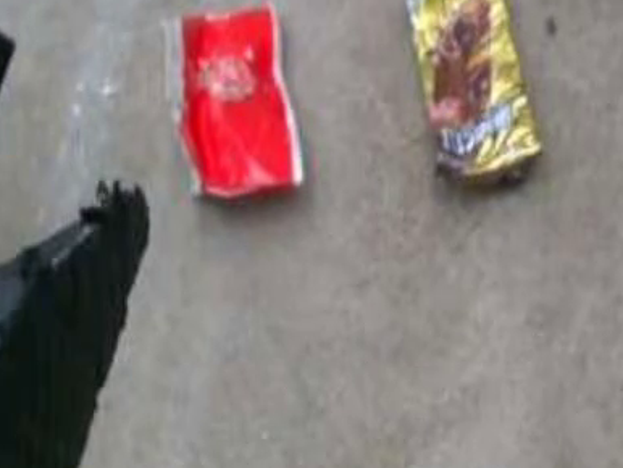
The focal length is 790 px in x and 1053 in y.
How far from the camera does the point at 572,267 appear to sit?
48.6 cm

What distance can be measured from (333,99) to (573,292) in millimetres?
230

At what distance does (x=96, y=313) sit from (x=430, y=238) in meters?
0.435

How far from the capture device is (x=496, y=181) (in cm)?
53.2

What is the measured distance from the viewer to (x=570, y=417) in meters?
0.442

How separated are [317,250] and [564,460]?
20.5 cm

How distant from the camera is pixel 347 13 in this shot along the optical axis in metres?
0.660

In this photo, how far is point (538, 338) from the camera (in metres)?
0.471

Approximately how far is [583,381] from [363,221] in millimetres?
177

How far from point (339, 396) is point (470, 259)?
10.9 centimetres

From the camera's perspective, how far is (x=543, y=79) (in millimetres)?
562

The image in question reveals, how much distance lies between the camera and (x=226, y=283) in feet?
1.868

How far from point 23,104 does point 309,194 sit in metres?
0.305

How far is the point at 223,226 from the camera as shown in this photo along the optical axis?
1.950 ft

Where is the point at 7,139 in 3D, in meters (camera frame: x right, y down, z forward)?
(-0.261, -0.062, 0.720)

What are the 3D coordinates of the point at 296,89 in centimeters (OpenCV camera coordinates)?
(-1.0, -8.6, 63.7)

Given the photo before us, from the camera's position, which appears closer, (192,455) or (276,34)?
(192,455)

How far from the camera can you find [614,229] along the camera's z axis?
488 mm

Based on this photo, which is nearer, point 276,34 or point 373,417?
point 373,417

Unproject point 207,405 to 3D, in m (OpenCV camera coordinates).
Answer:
(-0.066, 0.085, 0.528)
